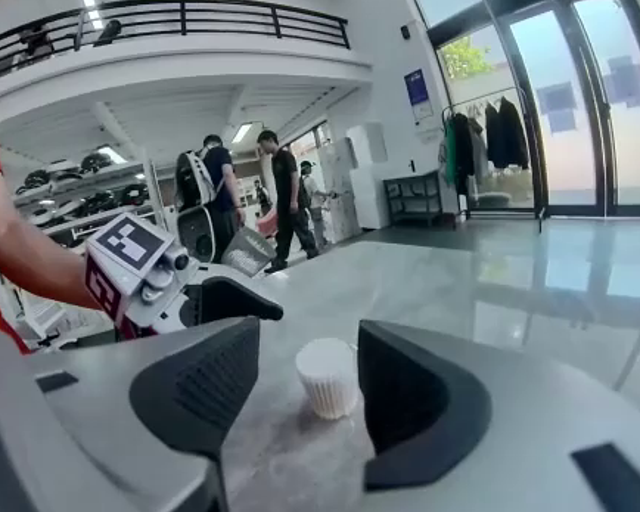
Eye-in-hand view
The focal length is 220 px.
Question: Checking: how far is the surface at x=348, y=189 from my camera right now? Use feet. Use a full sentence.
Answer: The distance from the camera to the surface at x=348, y=189 is 11.3 feet.

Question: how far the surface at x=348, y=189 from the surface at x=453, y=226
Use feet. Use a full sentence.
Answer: distance from the surface at x=348, y=189 to the surface at x=453, y=226 is roughly 5.6 feet

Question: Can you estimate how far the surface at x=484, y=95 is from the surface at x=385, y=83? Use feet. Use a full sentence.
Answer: The surface at x=484, y=95 lies at a distance from the surface at x=385, y=83 of about 4.4 feet.

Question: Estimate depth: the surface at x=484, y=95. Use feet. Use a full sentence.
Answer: The surface at x=484, y=95 appears at a camera distance of 5.8 feet.

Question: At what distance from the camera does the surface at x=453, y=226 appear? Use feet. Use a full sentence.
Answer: Along the camera's viewing axis, the surface at x=453, y=226 is 8.1 feet out.

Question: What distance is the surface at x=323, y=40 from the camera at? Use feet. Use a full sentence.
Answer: From the viewpoint of this photo, the surface at x=323, y=40 is 7.4 feet away.

